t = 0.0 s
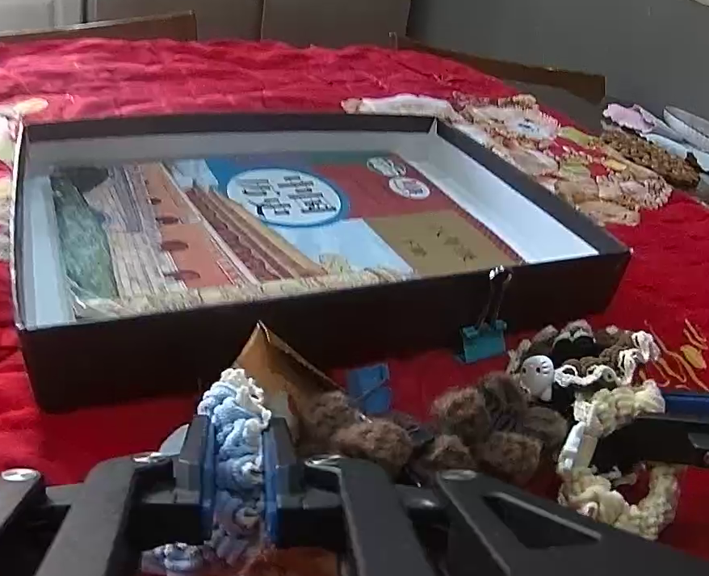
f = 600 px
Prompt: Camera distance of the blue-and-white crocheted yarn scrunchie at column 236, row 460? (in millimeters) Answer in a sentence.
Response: The depth is 132 millimetres.

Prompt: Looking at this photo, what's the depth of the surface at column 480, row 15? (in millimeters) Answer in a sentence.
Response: That's 1509 millimetres.

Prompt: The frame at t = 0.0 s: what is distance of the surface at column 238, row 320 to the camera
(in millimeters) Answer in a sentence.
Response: The surface at column 238, row 320 sits about 219 millimetres away.

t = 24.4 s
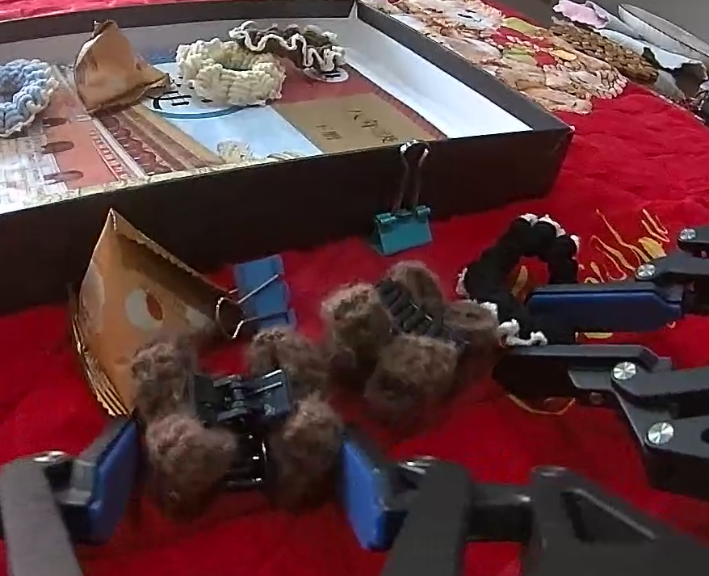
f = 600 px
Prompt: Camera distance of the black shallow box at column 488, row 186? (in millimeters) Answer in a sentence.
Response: The depth is 283 millimetres.

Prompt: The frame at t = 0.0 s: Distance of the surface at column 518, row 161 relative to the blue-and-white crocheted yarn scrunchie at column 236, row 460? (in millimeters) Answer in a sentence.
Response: It comes to 477 millimetres.

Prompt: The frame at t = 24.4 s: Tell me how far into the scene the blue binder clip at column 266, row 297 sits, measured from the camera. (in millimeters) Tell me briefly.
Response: Roughly 197 millimetres.

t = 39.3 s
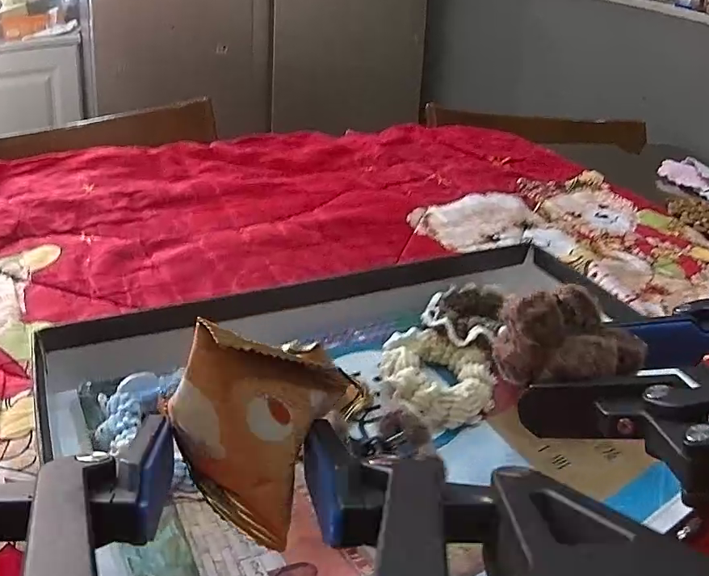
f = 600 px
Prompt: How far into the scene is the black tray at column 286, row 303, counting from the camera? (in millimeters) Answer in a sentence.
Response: The depth is 322 millimetres.

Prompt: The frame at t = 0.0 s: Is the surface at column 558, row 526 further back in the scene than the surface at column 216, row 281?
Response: no

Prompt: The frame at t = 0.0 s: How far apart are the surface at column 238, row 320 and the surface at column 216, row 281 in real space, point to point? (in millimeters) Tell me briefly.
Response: Around 73 millimetres, point to point.

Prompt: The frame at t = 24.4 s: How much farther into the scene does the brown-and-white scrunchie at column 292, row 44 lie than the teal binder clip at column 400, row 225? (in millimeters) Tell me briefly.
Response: Roughly 85 millimetres farther from the camera.

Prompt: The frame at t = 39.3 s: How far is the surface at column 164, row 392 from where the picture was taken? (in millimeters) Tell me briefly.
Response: Close to 253 millimetres.

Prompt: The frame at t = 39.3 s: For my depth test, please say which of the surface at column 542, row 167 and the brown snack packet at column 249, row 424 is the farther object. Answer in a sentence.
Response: The surface at column 542, row 167, it's more distant.

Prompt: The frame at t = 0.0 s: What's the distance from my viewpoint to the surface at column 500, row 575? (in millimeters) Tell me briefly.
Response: Somewhere near 69 millimetres.

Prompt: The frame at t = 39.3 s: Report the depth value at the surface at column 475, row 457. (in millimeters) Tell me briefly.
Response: 268 millimetres from the camera.

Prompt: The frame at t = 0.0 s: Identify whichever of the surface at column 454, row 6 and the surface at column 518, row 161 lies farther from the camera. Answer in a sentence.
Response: My answer is the surface at column 454, row 6.

